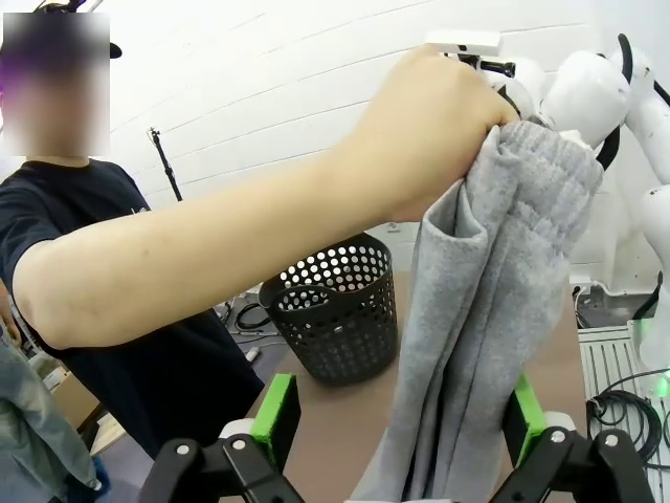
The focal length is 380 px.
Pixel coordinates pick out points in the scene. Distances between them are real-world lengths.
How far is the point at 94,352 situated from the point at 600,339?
0.99 meters

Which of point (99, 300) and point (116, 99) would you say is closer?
point (99, 300)

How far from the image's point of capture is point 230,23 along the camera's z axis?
164.4 centimetres

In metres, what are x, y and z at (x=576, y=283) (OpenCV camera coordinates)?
(1.275, 0.141, 1.714)

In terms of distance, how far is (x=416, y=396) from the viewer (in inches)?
4.84

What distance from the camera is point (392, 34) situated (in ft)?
4.74

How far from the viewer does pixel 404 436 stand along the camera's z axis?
12.8cm

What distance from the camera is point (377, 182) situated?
18.2cm

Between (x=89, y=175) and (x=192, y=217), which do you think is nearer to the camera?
(x=192, y=217)

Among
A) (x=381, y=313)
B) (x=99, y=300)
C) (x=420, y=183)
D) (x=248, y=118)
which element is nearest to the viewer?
(x=420, y=183)

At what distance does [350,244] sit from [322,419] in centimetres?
33.9

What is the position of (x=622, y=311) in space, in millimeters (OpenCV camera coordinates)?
(1485, 284, 1540)

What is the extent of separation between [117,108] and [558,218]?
2833 mm

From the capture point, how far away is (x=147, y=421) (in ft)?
1.74

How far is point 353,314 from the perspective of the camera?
0.58 metres

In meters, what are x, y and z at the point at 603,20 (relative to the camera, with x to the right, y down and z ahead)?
(1.125, -0.987, 1.061)

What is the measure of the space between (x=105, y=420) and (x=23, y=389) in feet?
2.61

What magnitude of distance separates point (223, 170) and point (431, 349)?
219.4 cm

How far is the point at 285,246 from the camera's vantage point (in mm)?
202

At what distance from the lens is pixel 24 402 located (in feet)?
4.02

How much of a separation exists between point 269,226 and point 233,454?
131 millimetres

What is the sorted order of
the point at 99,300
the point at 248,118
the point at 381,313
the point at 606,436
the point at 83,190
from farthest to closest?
1. the point at 248,118
2. the point at 381,313
3. the point at 83,190
4. the point at 99,300
5. the point at 606,436

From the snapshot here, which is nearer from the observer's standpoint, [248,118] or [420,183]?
[420,183]
